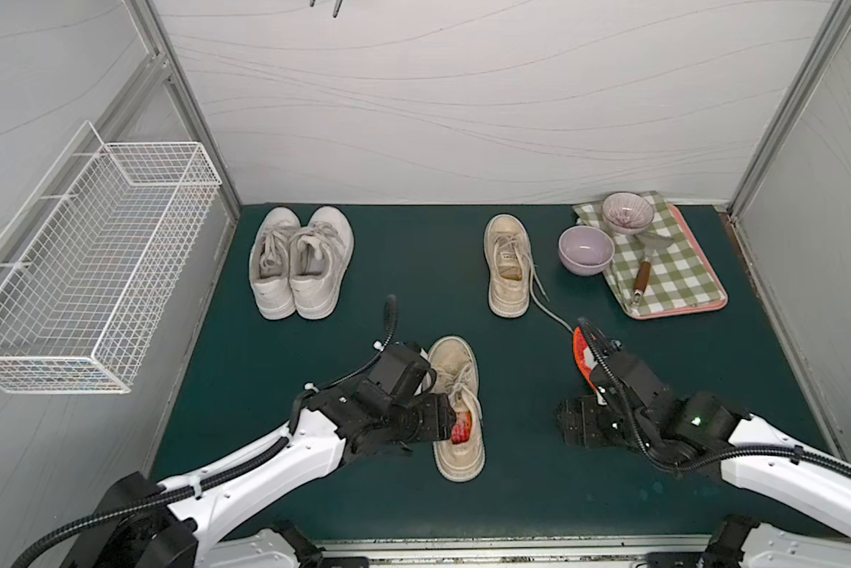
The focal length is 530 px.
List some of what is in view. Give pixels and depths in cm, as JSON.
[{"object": "beige sneaker with red insole", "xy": [506, 237], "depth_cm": 107.9}, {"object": "white sneaker", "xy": [321, 252], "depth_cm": 103.7}, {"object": "wooden handled metal spatula", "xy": [652, 245], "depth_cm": 113.6}, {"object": "white sneaker", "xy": [270, 266], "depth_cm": 104.0}, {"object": "lilac ceramic bowl", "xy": [584, 250], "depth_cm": 112.5}, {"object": "green white checkered cloth", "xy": [667, 280], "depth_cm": 110.2}]
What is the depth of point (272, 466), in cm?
51.0
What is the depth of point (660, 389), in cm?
61.7
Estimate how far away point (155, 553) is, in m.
0.412
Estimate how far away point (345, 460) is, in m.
0.603
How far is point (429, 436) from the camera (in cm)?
74.6
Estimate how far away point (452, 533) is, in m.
0.804
